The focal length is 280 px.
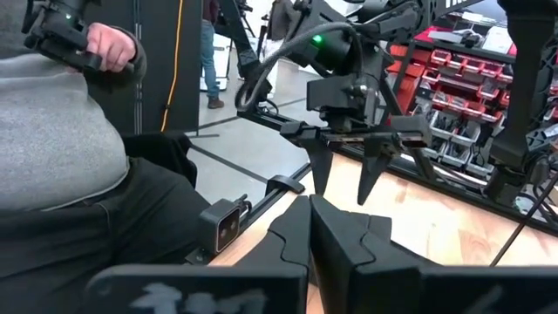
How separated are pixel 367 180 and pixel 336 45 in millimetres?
161

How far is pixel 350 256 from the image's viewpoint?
6.2 centimetres

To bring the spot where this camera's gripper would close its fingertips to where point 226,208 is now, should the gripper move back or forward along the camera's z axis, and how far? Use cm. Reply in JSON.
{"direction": "forward", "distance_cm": 20.8}

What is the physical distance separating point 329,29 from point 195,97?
6.699 feet

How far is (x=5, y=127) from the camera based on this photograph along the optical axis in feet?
1.416

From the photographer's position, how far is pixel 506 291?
0.036 m

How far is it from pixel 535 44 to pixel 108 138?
0.760 m

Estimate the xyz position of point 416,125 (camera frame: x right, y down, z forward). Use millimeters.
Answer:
(140, -34, 295)

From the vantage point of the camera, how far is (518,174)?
54.1 centimetres

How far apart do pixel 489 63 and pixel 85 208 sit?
2156mm

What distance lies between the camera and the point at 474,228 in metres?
0.489

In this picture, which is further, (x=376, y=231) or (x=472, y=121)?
(x=472, y=121)

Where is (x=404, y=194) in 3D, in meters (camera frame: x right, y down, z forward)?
(0.239, 0.070, 0.551)

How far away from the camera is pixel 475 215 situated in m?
0.535

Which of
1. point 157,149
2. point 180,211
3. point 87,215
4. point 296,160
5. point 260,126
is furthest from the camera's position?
point 260,126

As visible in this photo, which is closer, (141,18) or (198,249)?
(198,249)

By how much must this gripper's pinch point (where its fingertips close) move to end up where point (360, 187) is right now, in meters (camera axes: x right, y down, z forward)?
(0.080, 0.015, 0.215)

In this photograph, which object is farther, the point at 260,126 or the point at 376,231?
the point at 260,126

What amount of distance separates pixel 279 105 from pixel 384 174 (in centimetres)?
280.0

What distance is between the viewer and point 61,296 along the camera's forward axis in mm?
467

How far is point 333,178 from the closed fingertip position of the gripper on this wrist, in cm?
45.1

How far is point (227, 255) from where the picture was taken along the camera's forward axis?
32.5 cm

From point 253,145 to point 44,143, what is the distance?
6.324ft

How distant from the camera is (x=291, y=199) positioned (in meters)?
0.457

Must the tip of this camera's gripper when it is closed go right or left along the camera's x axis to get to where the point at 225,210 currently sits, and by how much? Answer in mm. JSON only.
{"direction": "left", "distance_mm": 73}

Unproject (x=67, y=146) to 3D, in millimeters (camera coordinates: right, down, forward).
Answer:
(-377, -21, 497)

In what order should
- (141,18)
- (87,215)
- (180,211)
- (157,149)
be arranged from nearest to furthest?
(87,215), (180,211), (157,149), (141,18)
